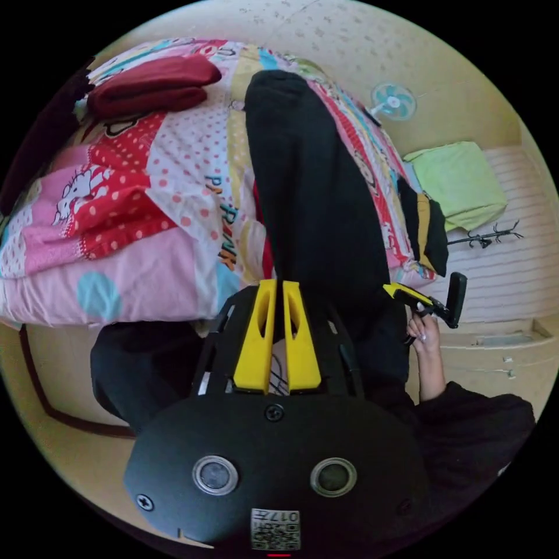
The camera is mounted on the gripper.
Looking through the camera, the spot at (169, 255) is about fourteen centimetres away.
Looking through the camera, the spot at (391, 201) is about fifty-two centimetres away.
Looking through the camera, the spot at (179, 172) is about fifteen centimetres away.
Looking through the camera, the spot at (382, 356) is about thirty-eight centimetres away.
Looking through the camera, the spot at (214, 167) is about eighteen centimetres away.
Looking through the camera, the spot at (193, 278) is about sixteen centimetres away.
